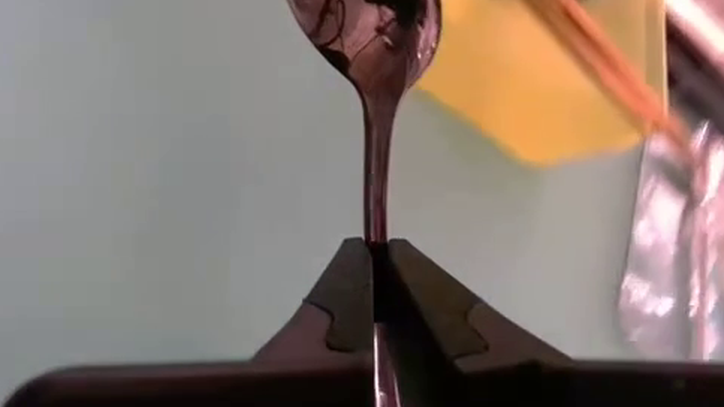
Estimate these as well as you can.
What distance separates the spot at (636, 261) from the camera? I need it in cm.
31.1 cm.
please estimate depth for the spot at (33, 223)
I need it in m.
0.147 m.
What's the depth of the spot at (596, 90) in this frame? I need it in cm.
22.7 cm.
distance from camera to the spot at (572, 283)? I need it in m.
0.275 m.
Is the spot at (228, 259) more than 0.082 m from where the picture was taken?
Yes.
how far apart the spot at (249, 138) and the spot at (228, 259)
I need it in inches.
2.1 in.
